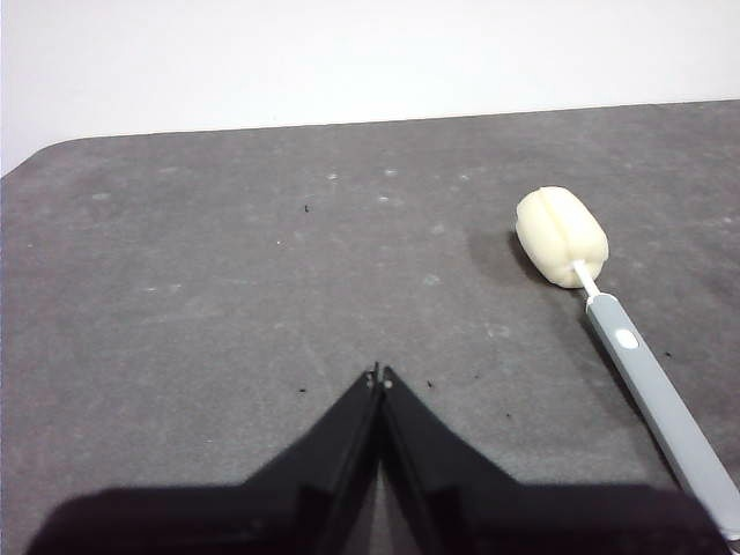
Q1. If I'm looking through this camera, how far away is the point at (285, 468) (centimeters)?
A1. 8.3 centimeters.

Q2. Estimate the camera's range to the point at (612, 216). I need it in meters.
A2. 0.474 meters.

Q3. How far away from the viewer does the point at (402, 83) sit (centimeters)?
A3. 71.3 centimeters.

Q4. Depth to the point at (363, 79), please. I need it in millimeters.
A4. 705 millimeters.

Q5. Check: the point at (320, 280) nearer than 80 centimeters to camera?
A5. Yes.

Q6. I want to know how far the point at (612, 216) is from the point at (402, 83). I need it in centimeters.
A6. 36.4 centimeters.

